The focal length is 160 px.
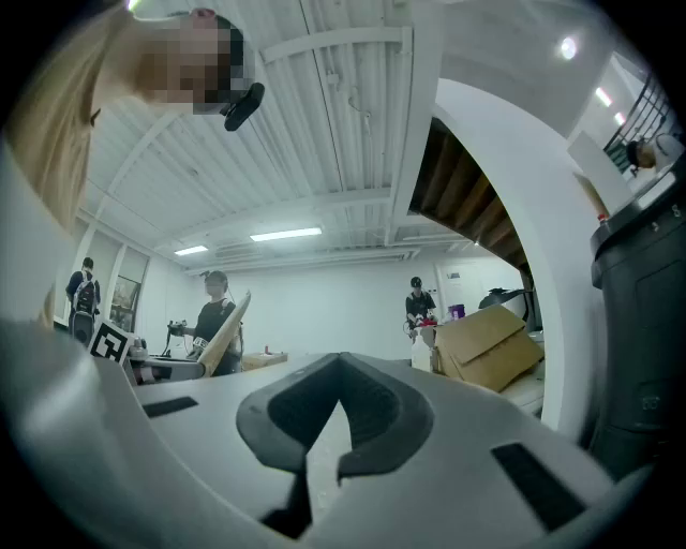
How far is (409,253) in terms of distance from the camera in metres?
3.260

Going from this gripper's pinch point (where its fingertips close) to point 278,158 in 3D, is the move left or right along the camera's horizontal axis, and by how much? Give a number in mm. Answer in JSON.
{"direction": "left", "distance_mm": 752}

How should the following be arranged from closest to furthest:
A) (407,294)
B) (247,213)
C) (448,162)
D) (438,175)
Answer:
(448,162) → (438,175) → (247,213) → (407,294)

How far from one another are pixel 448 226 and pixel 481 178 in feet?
2.821

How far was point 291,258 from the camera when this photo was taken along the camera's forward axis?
3343 mm

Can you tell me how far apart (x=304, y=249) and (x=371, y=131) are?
277.6 centimetres

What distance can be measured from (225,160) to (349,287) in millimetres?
3021

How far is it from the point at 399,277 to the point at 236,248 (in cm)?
365.7

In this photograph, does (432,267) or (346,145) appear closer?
(346,145)

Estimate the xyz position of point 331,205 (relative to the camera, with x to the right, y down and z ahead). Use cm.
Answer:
(-15.1, -91.8, 211.5)

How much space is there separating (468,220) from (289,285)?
3.577 m

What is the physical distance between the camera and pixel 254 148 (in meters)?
1.425

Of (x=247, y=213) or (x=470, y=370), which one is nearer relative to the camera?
(x=470, y=370)

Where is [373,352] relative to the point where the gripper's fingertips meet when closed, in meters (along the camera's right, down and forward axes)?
(0.606, 1.504, 2.828)

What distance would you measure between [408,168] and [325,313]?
2.877 meters

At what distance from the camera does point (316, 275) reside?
360.4 centimetres

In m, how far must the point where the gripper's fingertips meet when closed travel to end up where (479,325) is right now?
1.100

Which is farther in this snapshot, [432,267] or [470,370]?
[432,267]

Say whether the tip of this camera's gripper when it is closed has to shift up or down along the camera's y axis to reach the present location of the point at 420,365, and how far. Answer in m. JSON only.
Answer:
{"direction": "down", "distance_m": 0.395}

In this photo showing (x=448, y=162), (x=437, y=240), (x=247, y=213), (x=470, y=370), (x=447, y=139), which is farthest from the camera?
(x=437, y=240)

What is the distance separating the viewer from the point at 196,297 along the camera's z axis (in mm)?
3566

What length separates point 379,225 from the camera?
271.4 cm

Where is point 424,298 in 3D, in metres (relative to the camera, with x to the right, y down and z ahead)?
(1.339, 0.428, 2.451)

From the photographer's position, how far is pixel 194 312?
341.8cm

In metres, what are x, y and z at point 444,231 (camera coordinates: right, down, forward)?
(2.000, -0.815, 2.833)

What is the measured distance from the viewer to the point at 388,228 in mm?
2472

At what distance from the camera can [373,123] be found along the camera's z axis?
125.9 centimetres
